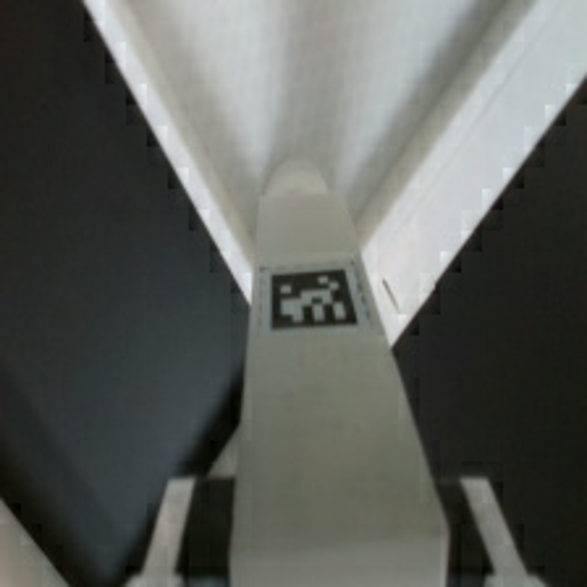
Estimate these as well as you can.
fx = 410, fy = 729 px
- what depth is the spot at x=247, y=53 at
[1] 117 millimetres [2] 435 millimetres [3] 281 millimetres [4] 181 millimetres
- [4] 181 millimetres
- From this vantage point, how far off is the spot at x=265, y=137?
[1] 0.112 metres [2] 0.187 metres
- [2] 0.187 metres
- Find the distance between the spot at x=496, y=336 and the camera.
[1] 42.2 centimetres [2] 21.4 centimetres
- [2] 21.4 centimetres
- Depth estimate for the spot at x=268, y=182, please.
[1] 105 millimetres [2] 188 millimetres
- [2] 188 millimetres
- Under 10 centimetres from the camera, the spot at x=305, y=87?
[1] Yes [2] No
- [2] No
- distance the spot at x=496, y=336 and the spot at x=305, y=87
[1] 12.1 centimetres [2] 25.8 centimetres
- [1] 12.1 centimetres
